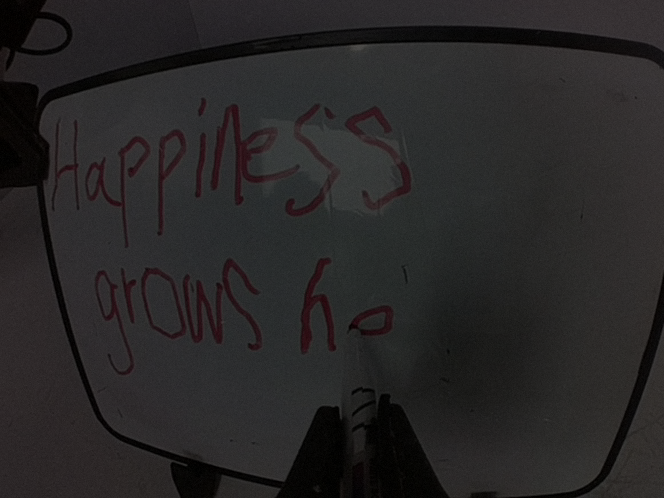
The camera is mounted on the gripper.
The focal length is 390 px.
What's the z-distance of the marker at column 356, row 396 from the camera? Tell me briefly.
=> Looks like 0.095 metres.
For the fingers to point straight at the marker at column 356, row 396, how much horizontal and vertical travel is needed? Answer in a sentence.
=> Go 0.002 metres left and 0.006 metres up.
